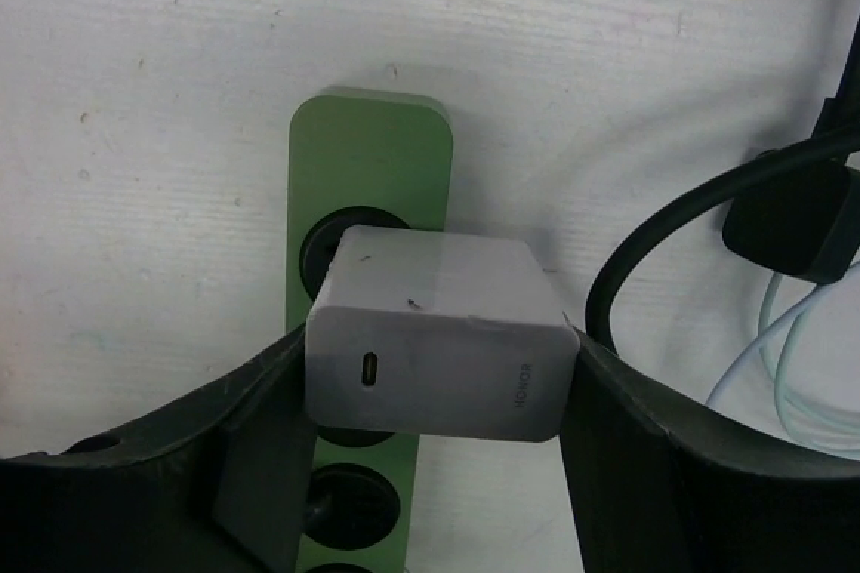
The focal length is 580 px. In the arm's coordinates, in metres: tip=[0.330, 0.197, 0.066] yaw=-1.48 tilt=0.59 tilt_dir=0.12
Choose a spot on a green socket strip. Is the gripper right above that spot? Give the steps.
Green socket strip: pixel (367, 148)
Where the gripper would land: (438, 338)
Gap right in the picture ~ -0.020 m
Gap up in the picture ~ 0.045 m
Picture right, in the arm's axes = (cos(yaw), sin(yaw)) = (cos(-1.48), sin(-1.48)) = (0.091, -0.996)
Picture up, in the arm's axes = (-sin(yaw), cos(yaw)) = (0.996, 0.091)
Move = gap right * picture right + gap up * picture up = -0.020 * (0.091, -0.996) + 0.045 * (0.996, 0.091) = (0.043, 0.024) m
Goal = tip + move = (0.330, 0.197) + (0.043, 0.024) = (0.373, 0.221) m
Length of the move = sqrt(0.043**2 + 0.024**2) = 0.049 m
Lined up (within 0.02 m)? 0.049 >= 0.02, so no
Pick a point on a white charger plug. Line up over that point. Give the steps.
White charger plug: pixel (440, 333)
Where the gripper would land: (438, 338)
Gap right in the picture ~ 0.001 m
Gap up in the picture ~ 0.014 m
Picture right, in the arm's axes = (cos(yaw), sin(yaw)) = (cos(-1.48), sin(-1.48)) = (0.091, -0.996)
Picture up, in the arm's axes = (-sin(yaw), cos(yaw)) = (0.996, 0.091)
Move = gap right * picture right + gap up * picture up = 0.001 * (0.091, -0.996) + 0.014 * (0.996, 0.091) = (0.014, 0.000) m
Goal = tip + move = (0.330, 0.197) + (0.014, 0.000) = (0.344, 0.197) m
Length of the move = sqrt(0.014**2 + 0.000**2) = 0.014 m
Lined up already (within 0.02 m)? 0.014 < 0.02, so yes
